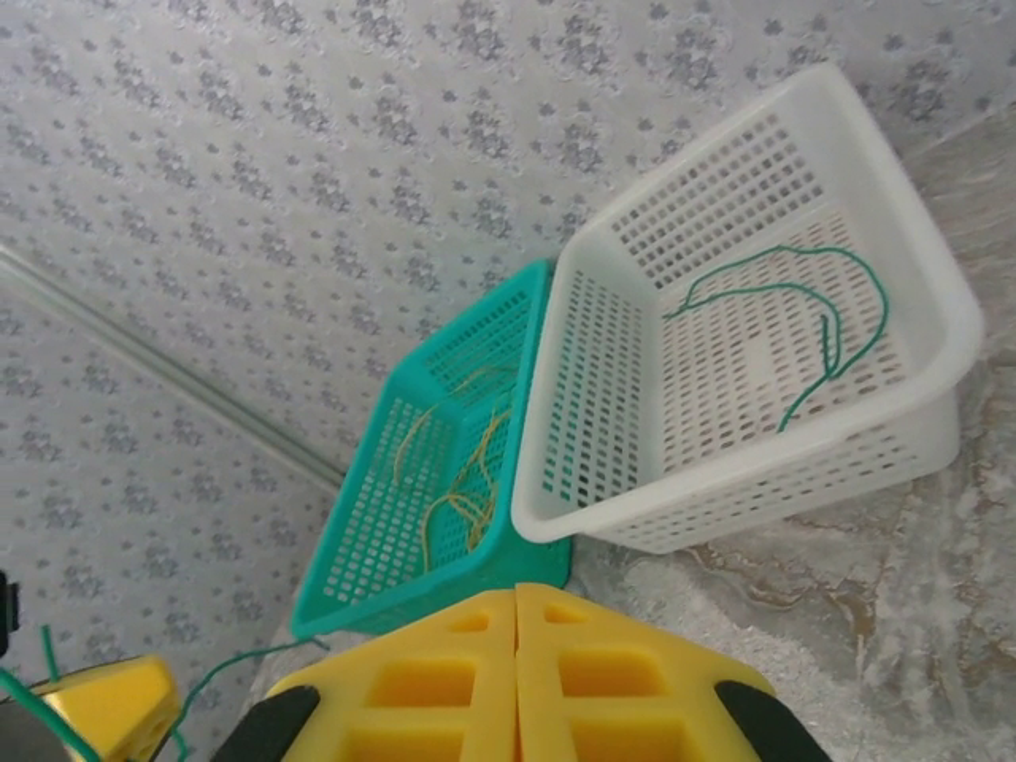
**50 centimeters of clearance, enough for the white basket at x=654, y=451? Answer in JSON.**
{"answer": true}

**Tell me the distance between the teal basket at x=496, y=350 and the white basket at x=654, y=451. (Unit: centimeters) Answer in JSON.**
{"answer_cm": 27}

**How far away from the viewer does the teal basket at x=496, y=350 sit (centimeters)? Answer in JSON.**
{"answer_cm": 70}

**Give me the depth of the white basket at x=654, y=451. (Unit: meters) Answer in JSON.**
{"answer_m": 0.48}

